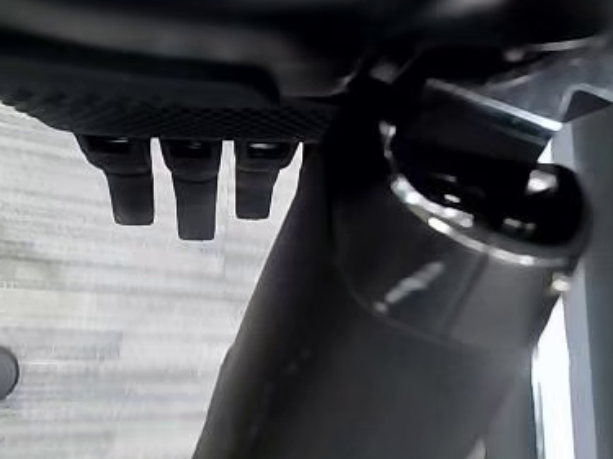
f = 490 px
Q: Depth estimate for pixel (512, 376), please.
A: 0.065 metres
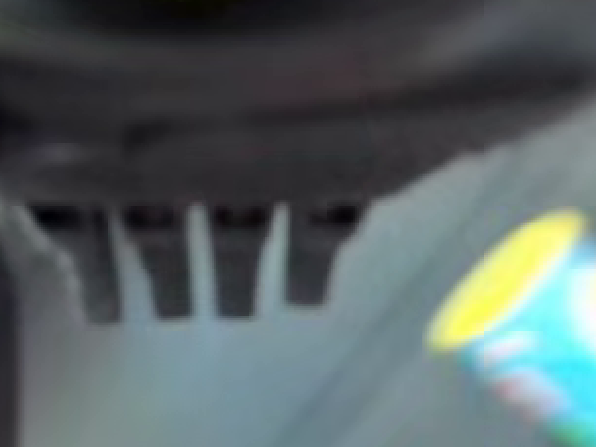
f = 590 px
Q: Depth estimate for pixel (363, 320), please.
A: 0.425 metres
